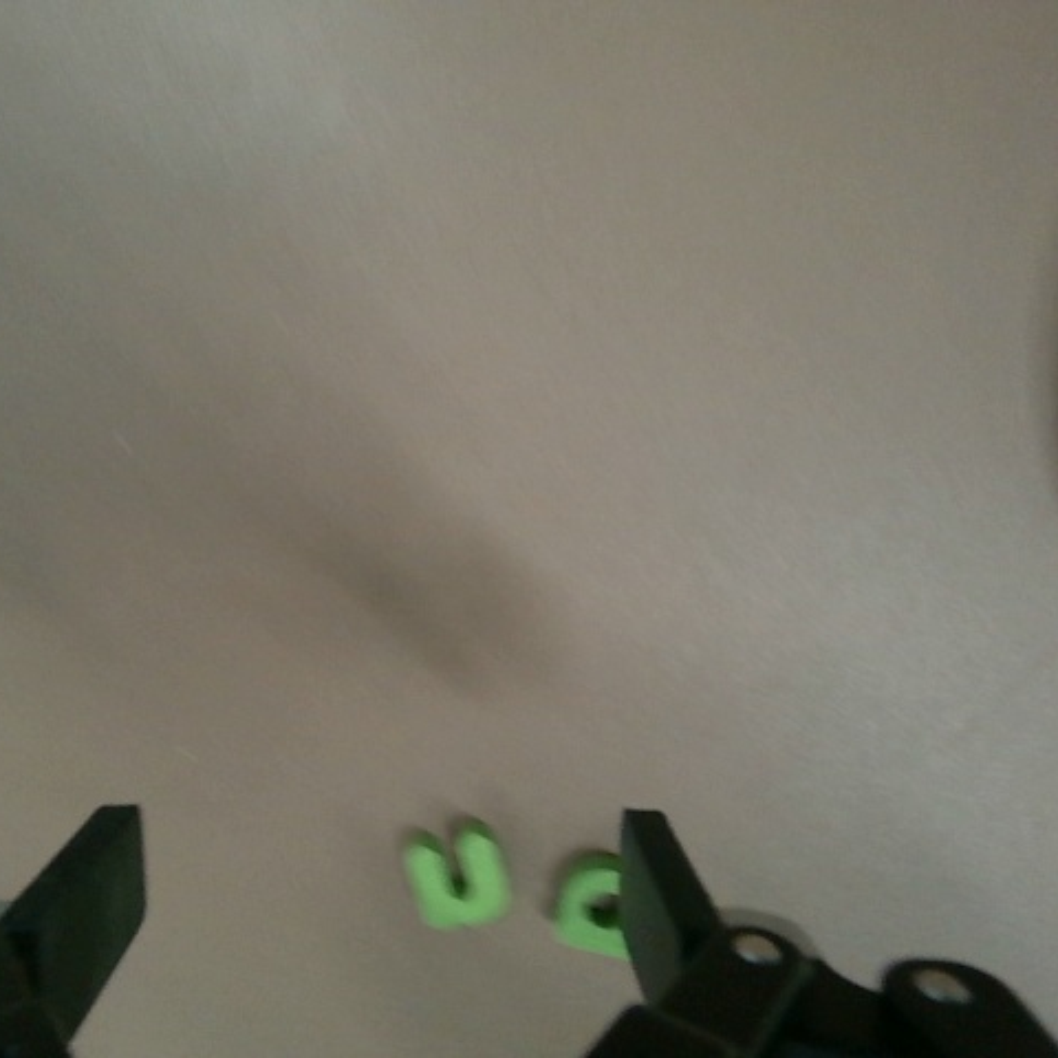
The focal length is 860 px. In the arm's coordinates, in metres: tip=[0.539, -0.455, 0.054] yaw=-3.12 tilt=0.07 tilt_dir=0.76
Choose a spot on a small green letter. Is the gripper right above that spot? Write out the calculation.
Small green letter: pixel (468, 893)
Where the gripper would land: (407, 743)
Gap right in the image: about 0.015 m
Gap up in the image: about -0.040 m
Image right, in the arm's axes = (cos(yaw), sin(yaw)) = (cos(-3.12), sin(-3.12)) = (-1.000, -0.022)
Image up, in the arm's axes = (-sin(yaw), cos(yaw)) = (0.022, -1.000)
Move = gap right * image right + gap up * image up = 0.015 * (-1.000, -0.022) + (-0.040) * (0.022, -1.000) = (-0.016, 0.040) m
Target = tip + move = (0.539, -0.455) + (-0.016, 0.040) = (0.523, -0.415) m
Length of the move = sqrt((-0.016)^2 + 0.040^2) = 0.043 m
Lined up (within 0.02 m)? 0.043 >= 0.02, so no
